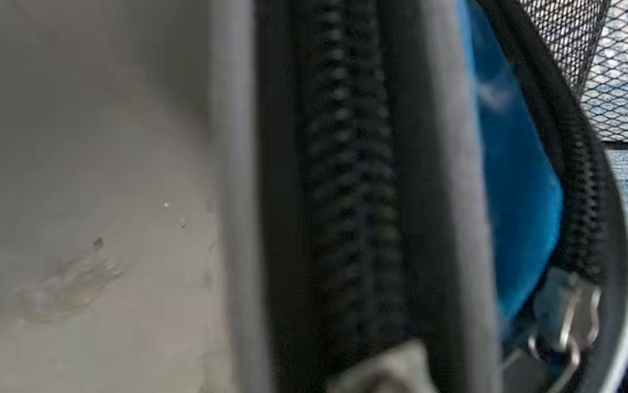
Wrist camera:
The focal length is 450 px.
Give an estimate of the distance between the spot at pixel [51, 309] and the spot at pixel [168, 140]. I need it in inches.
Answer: ~2 inches
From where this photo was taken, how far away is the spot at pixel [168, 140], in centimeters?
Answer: ~15 centimeters
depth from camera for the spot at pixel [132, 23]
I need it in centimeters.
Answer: ~14 centimeters
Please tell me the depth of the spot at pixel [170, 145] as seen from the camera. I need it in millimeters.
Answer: ~154 millimeters
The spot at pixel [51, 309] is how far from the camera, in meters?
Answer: ~0.14 meters
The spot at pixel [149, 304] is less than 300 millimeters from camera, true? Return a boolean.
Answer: true
